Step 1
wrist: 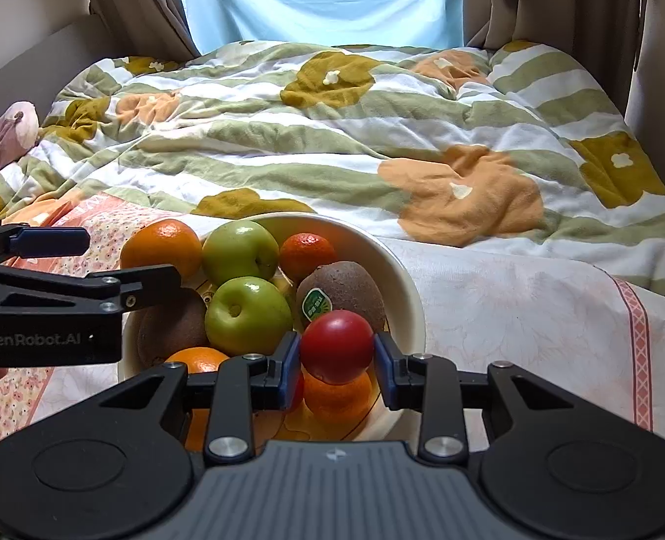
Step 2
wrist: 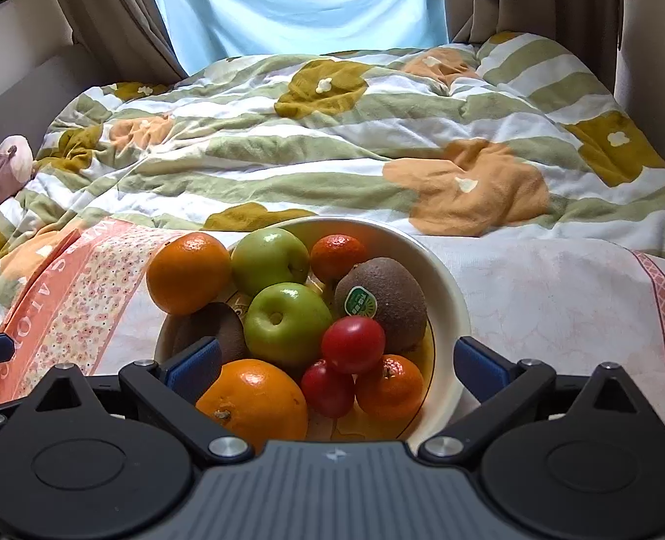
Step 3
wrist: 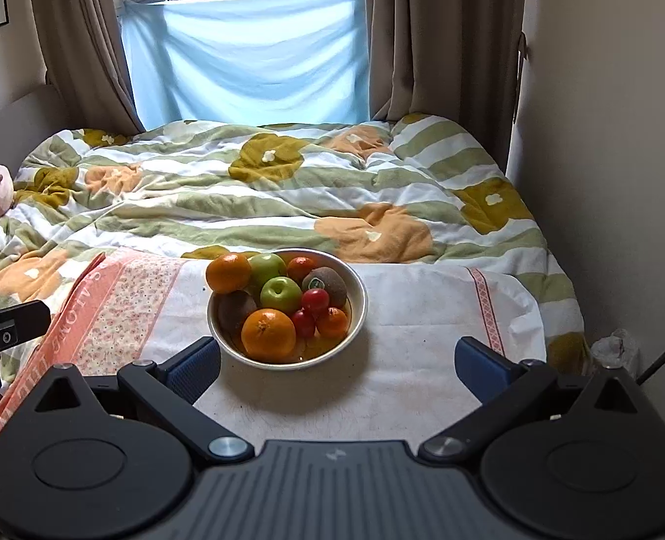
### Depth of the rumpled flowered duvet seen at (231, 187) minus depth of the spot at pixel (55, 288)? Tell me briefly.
27 cm more distance.

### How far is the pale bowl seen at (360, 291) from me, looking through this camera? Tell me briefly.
It's roughly 46 cm from the lens.

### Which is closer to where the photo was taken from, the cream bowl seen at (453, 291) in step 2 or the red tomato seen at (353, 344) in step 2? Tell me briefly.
The red tomato is closer.

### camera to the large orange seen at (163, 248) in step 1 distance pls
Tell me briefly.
The camera is 21 cm from the large orange seen at (163, 248) in step 1.

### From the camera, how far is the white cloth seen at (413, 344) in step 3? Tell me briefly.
Roughly 44 cm from the viewpoint.

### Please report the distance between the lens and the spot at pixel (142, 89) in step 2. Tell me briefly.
About 124 cm from the camera.

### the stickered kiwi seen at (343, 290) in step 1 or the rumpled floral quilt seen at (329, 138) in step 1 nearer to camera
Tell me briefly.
The stickered kiwi is nearer.

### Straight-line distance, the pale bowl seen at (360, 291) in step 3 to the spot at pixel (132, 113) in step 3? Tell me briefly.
About 160 cm, straight-line.

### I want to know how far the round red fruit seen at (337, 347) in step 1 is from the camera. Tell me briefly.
Estimated at 13 cm.

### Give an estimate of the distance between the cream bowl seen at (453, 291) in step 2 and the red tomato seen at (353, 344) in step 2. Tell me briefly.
7 cm

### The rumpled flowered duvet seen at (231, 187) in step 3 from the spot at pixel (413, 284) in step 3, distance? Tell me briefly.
Close to 72 cm.

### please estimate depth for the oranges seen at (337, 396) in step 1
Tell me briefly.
19 cm or so.

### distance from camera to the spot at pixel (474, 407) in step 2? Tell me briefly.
Roughly 20 cm from the viewpoint.

